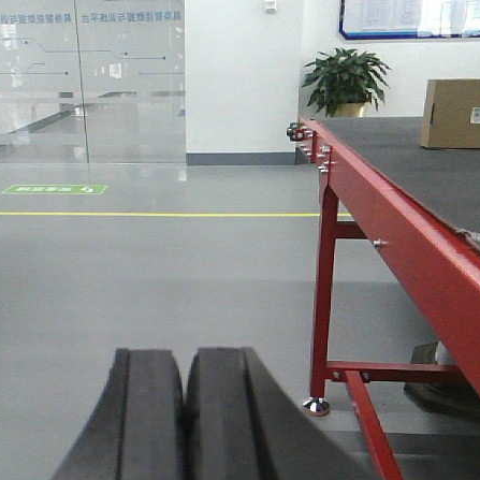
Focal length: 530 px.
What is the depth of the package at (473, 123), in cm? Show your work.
Physical size: about 15.1 cm
Endpoints: (473, 80), (473, 147)
Apparent size = 147 - 80 = 67 px
Distance = focal length * physical size / apparent size = 530 * 15.1 / 67 = 119.4 cm
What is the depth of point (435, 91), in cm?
121.6
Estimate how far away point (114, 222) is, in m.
3.117
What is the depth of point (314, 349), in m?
1.477
